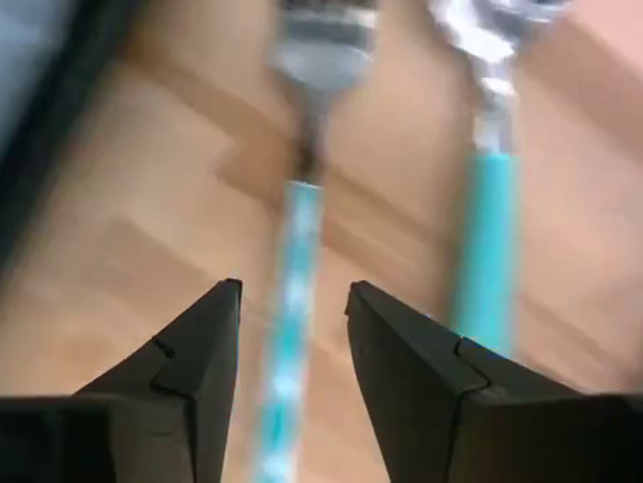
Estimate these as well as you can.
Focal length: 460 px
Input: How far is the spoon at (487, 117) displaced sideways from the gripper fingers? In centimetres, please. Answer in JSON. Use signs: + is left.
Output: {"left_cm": -6.8}
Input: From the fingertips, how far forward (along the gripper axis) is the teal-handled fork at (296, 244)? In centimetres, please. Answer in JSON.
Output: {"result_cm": 5.8}
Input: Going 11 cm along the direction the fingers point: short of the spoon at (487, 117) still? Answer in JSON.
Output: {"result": false}
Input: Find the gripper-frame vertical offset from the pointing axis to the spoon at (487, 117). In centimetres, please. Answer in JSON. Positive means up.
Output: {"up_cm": 3.7}
